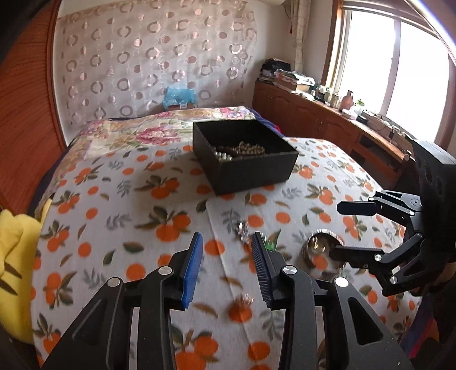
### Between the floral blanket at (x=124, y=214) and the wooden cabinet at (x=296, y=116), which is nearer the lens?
The floral blanket.

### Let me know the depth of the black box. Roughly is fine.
237 mm.

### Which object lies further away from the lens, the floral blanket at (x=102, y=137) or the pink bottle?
The pink bottle.

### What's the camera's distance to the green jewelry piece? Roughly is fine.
184 mm.

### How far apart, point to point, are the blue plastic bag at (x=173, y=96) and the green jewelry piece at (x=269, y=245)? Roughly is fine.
1999 mm.

